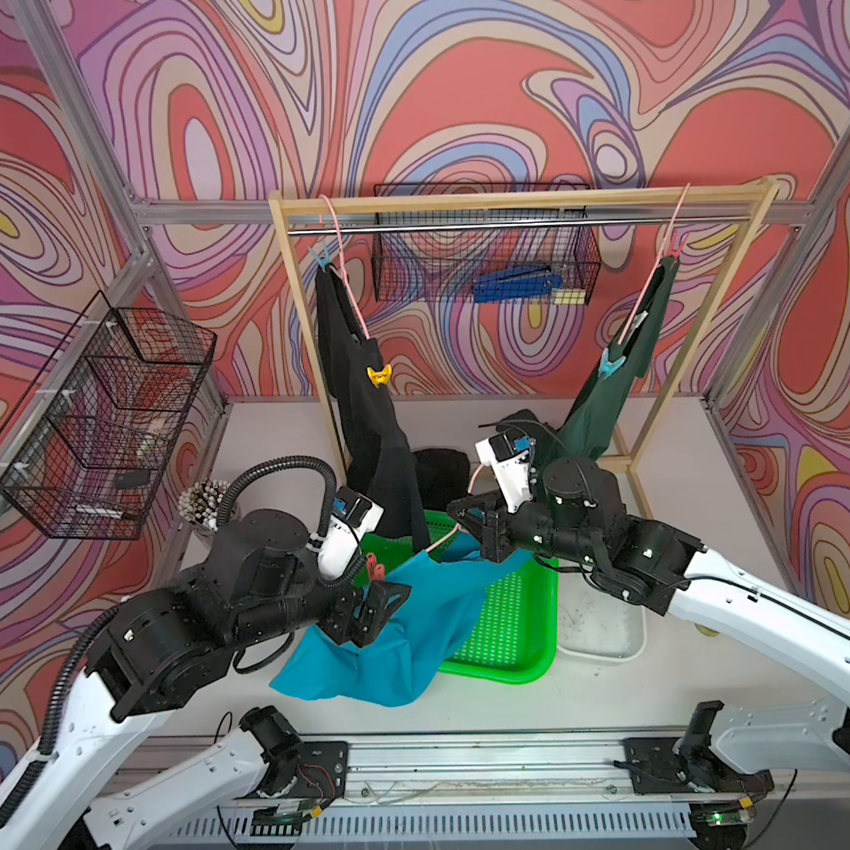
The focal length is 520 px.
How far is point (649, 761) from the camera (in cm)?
75.2
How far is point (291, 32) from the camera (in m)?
0.742
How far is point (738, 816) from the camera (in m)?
0.712
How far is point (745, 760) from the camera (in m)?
0.606
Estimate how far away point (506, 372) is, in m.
1.223
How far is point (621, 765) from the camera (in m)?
0.742
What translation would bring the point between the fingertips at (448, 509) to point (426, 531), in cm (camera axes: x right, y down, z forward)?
-3.2, 3.9, 6.6
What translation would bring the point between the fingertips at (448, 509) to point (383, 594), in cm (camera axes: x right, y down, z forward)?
-6.6, 6.4, -16.9
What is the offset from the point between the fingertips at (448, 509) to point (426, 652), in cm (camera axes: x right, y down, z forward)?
-3.1, 22.0, 8.4
